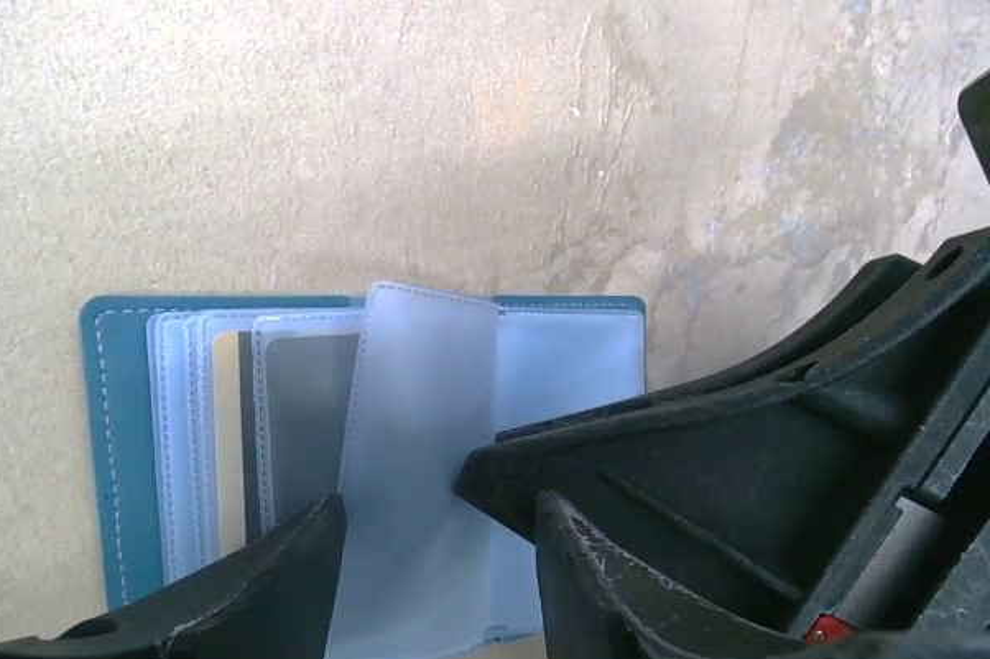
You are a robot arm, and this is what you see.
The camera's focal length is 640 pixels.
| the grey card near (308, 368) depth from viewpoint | 15.1 centimetres |
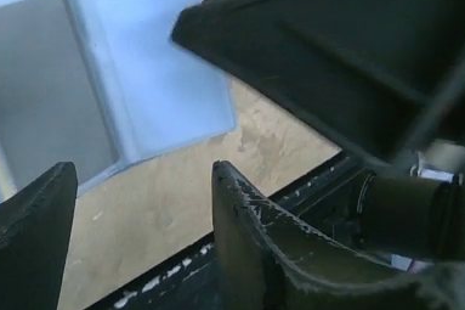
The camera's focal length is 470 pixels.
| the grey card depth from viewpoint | 19.7 centimetres |
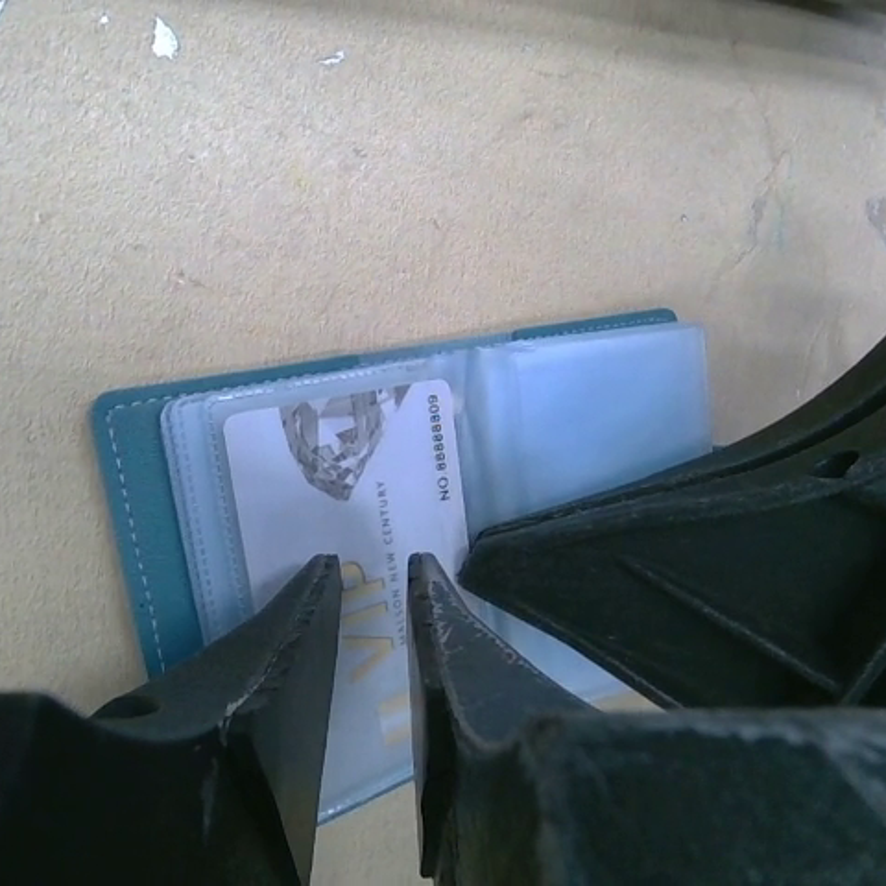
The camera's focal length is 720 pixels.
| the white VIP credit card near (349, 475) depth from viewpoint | 15.6 centimetres |
